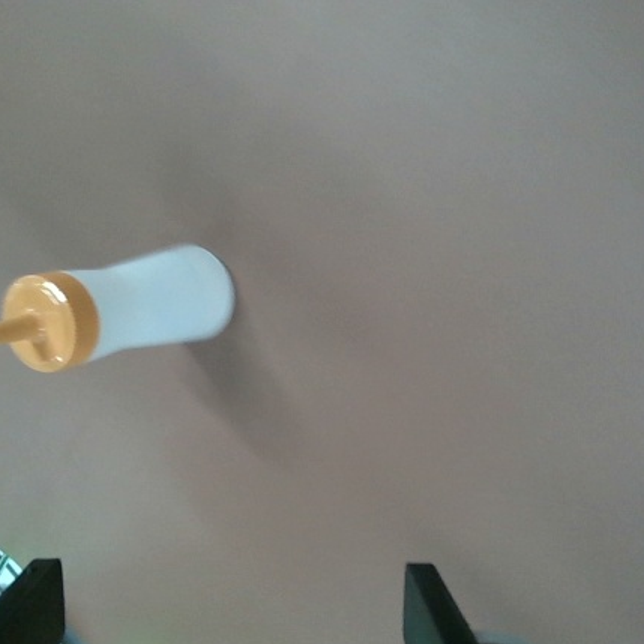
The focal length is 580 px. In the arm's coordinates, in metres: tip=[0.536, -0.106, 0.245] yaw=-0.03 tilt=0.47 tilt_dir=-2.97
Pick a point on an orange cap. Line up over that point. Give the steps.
Orange cap: at (51, 318)
Going straight down, the gripper lands at: (424, 384)
Error right in the picture ≈ -0.161 m
Error up in the picture ≈ 0.053 m
Picture right, in the arm's axes = (cos(yaw), sin(yaw)) = (cos(-0.03), sin(-0.03)) = (1.000, -0.030)
Picture up, in the arm's axes = (-sin(yaw), cos(yaw)) = (0.030, 1.000)
Move = error right × picture right + error up × picture up = -0.161 × (1.000, -0.030) + 0.053 × (0.030, 1.000) = (-0.159, 0.058) m
New position = tip + move = (0.536, -0.106) + (-0.159, 0.058) = (0.377, -0.048) m
Distance to move = √((-0.159)² + 0.058²) = 0.169 m
Lined up before the move (within 0.02 m)? 0.169 ≥ 0.02, so no
